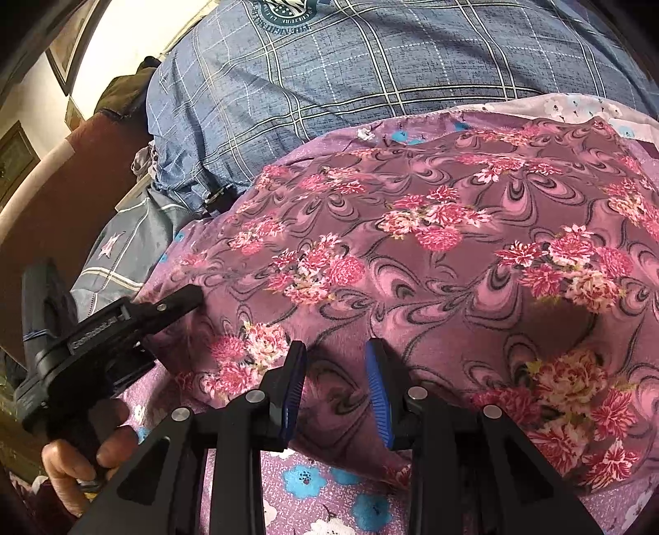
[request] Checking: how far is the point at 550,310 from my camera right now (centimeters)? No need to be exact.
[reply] 8 cm
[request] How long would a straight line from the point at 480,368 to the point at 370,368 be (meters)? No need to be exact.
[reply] 0.05 m
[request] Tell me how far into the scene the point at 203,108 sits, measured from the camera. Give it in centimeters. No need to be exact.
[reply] 37 cm
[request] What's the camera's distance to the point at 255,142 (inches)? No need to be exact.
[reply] 14 in
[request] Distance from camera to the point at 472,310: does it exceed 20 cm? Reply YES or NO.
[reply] NO
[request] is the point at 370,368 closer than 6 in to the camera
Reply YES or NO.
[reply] YES
